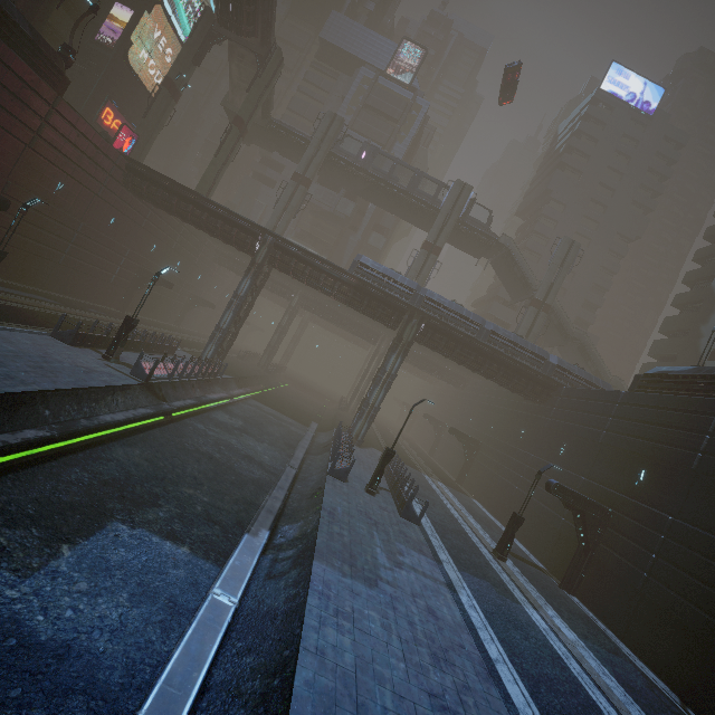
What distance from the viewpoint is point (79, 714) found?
5.13m

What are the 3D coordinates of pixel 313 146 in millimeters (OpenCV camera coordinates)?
(-4938, -23562, 40000)

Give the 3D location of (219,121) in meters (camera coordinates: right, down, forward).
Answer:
(-24.56, -42.05, 63.62)

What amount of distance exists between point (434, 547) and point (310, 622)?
30.8 feet

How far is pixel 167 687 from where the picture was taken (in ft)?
17.4

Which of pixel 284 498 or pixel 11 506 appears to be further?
pixel 284 498

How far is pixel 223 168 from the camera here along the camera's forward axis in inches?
1410

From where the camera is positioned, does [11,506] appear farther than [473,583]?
No

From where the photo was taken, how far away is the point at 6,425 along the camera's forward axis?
1015 cm

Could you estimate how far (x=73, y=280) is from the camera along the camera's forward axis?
29.5 metres

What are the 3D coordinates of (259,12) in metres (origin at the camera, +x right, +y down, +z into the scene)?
(-9.01, -31.78, 32.97)

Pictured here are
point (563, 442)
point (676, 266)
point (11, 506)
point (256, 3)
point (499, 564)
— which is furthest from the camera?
point (676, 266)

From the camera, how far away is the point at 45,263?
2638 centimetres

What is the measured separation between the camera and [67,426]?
1095 centimetres

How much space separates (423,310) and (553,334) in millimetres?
24883

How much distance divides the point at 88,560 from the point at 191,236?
41.2m

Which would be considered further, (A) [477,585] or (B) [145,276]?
(B) [145,276]

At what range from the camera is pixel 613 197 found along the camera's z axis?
5666 cm

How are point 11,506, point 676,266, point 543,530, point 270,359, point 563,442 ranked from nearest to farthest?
1. point 11,506
2. point 543,530
3. point 563,442
4. point 270,359
5. point 676,266

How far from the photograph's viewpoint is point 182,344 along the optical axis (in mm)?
35219

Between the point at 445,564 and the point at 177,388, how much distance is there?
16.8 meters

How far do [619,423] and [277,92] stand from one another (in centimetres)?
7584

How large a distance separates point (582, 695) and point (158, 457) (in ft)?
50.3
